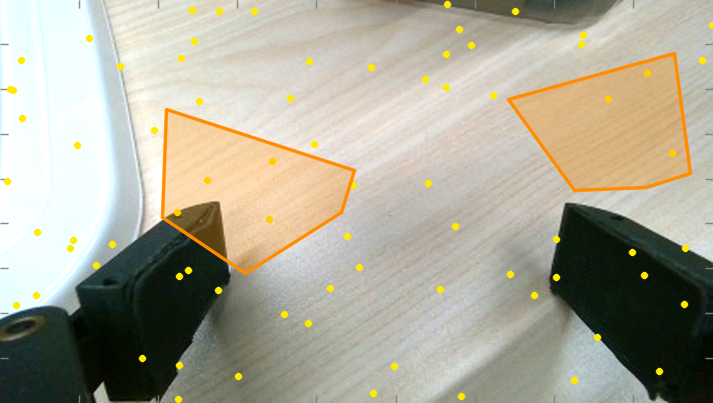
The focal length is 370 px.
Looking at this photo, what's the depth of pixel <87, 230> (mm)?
106 mm
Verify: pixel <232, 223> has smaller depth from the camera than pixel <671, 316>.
No
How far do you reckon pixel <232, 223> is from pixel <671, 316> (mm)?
105 mm
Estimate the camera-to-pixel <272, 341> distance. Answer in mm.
96 mm
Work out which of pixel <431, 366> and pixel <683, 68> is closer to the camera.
Pixel <431, 366>
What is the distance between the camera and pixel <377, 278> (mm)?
103 mm
